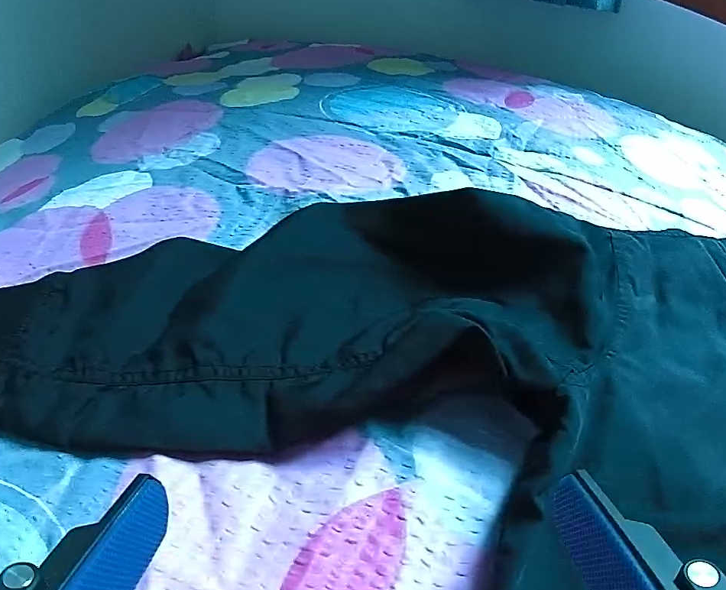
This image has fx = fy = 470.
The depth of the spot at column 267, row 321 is 245 millimeters.
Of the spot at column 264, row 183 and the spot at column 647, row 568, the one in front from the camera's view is the spot at column 647, row 568.
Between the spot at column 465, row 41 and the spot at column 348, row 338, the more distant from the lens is the spot at column 465, row 41.
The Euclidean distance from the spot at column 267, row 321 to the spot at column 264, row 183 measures 181 millimeters.
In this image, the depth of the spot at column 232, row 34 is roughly 965 millimeters.
